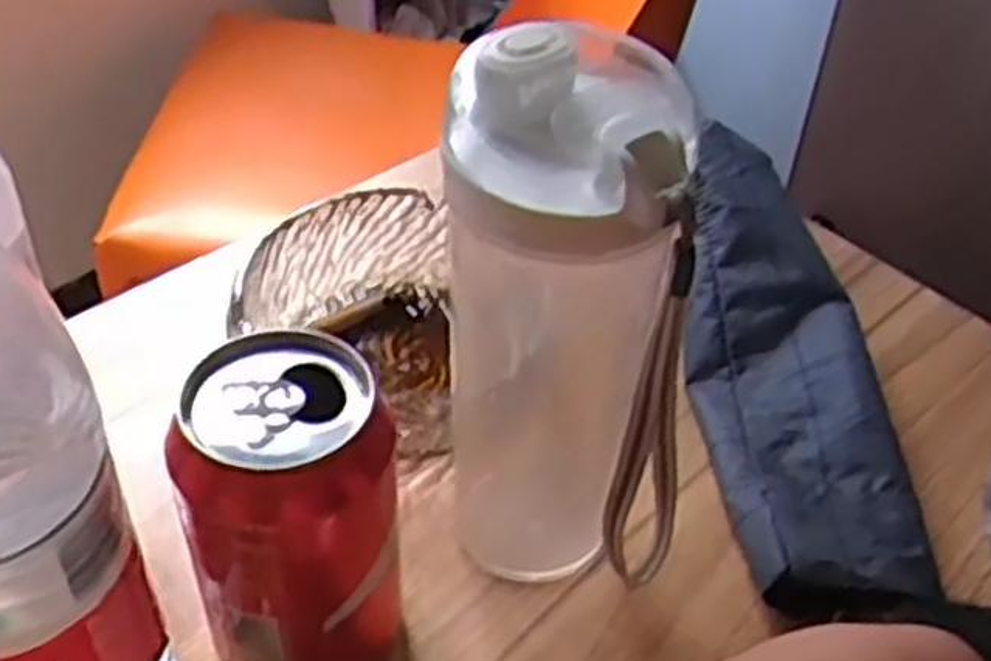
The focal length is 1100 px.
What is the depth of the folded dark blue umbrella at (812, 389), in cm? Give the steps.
Endpoints: (713, 120), (867, 592)
Physical span ≈ 21.9 cm
Span in the image = √((867 - 713)² + (592 - 120)²) = 496 px
Depth = focal length · physical span / span in the image = 1100 · 21.9 / 496 = 48.6 cm
